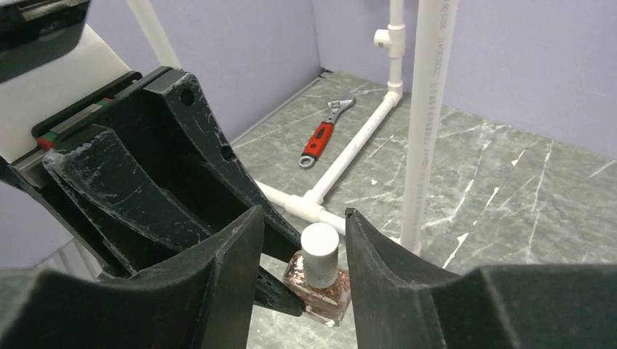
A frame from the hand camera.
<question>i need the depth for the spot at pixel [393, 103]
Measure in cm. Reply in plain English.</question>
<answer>The depth of the spot at pixel [393, 103] is 70.5cm.</answer>
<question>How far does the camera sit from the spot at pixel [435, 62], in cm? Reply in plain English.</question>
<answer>The spot at pixel [435, 62] has a depth from the camera of 23.0cm.</answer>
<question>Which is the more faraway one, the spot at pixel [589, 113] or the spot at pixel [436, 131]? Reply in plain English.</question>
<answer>Comparing the spot at pixel [589, 113] with the spot at pixel [436, 131], the object at greater depth is the spot at pixel [589, 113].</answer>
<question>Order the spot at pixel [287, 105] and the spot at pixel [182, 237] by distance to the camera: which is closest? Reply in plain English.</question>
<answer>Of the spot at pixel [287, 105] and the spot at pixel [182, 237], the lower depth value goes to the spot at pixel [182, 237].</answer>
